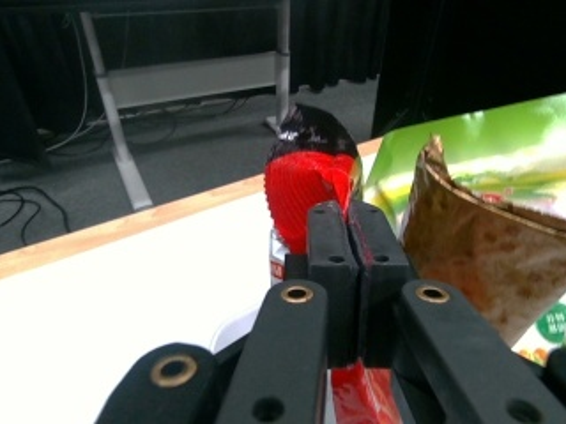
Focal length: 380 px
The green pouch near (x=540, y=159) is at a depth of 8.9 in.
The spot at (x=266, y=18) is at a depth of 72.4 in.
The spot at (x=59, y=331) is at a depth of 12.3 in.
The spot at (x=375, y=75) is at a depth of 99.3 in.
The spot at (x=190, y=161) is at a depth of 66.6 in.
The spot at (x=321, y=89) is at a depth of 91.5 in.
